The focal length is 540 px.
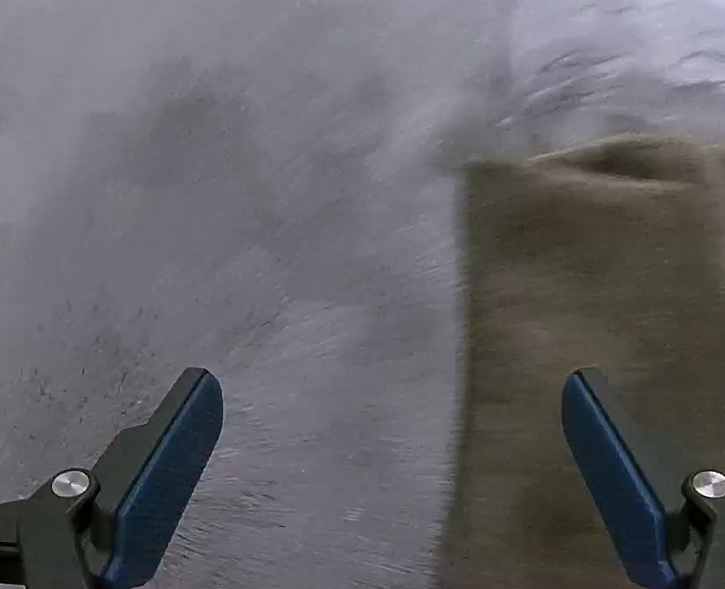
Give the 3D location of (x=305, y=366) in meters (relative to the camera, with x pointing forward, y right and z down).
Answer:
(0.152, -0.016, 0.021)

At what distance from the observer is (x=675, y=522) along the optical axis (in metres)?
0.066

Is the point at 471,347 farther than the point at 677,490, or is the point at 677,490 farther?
the point at 471,347

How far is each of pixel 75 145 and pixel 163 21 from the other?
6.7cm

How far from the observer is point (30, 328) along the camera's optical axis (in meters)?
0.149

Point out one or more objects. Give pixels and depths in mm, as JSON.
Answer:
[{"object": "bed", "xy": [126, 158], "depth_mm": 168}]

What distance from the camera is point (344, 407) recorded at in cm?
14.9

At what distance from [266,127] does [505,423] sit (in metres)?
0.124

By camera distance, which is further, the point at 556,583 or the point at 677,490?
the point at 556,583

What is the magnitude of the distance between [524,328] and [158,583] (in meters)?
0.133

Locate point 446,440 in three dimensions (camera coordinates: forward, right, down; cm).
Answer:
(14.9, 2.4, 4.2)

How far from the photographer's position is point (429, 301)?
0.536 feet

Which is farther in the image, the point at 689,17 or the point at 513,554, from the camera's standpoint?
the point at 689,17

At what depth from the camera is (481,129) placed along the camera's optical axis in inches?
7.42

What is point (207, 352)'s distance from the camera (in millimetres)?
150

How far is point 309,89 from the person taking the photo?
0.604ft

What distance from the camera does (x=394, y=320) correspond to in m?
0.160

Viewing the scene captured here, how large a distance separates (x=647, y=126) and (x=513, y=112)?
0.195ft
